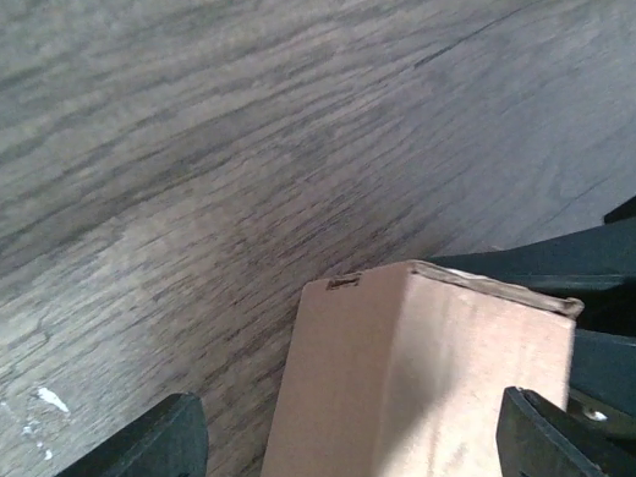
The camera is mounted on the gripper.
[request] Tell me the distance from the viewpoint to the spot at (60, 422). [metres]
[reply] 0.159 metres.
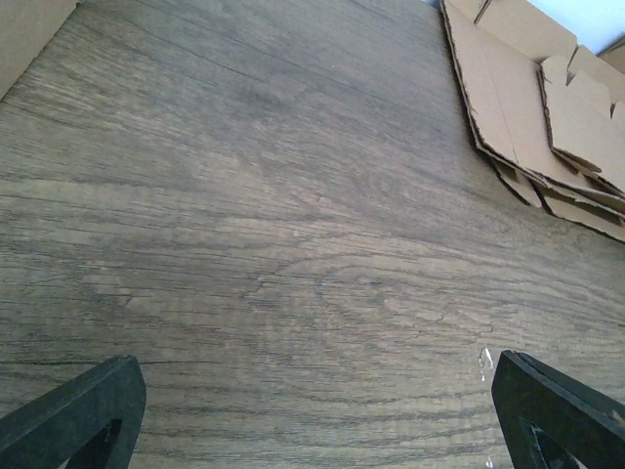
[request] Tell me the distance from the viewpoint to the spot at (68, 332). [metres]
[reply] 0.148 metres.
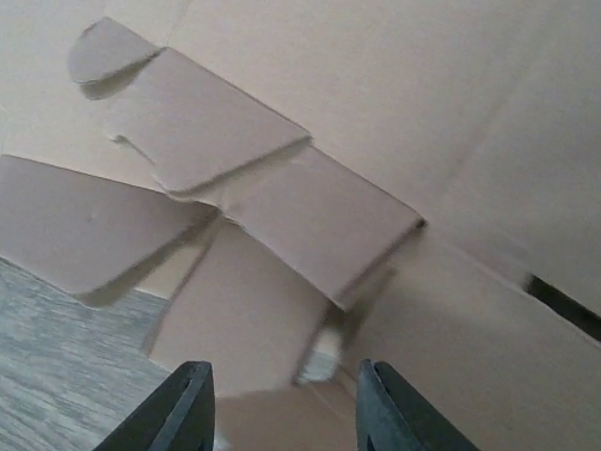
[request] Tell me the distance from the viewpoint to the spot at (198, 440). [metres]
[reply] 0.089 metres.
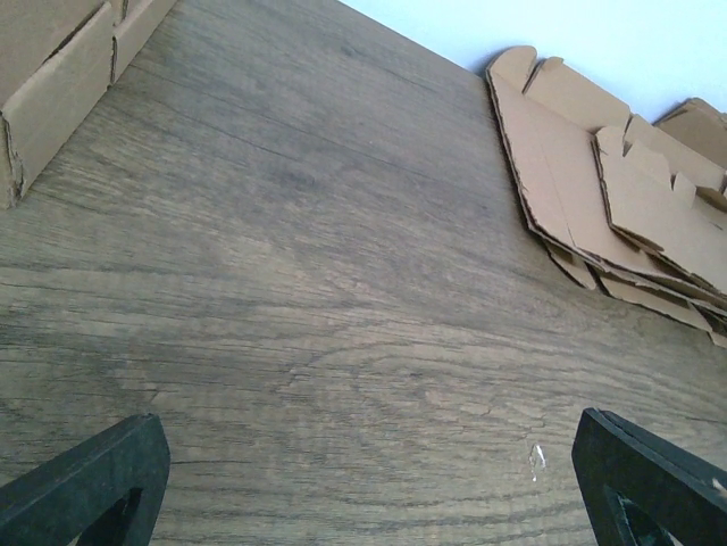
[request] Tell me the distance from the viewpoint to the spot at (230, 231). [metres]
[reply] 0.242 metres.
